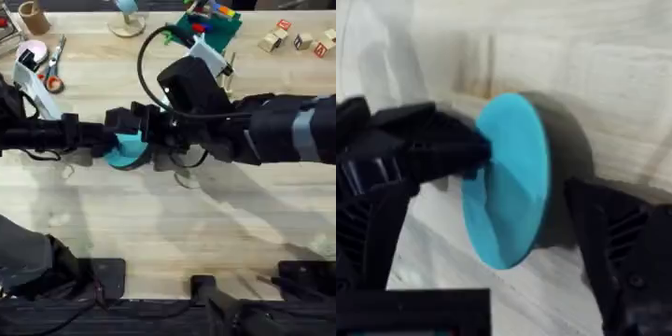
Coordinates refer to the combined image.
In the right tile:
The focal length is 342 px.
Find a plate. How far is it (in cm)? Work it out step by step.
Pixel: (507, 182)
Opposite edges: (501, 269), (511, 94)
Size in pixels = sqrt((511 - 501)^2 + (269 - 94)^2) = 175 px
Actual size ≈ 11.0 cm
Distance from the camera = focal length * actual size / size in pixels = 342 * 11.0 / 175 = 21.5 cm
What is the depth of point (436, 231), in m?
0.331
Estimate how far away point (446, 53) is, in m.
0.286
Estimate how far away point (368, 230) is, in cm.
14.5
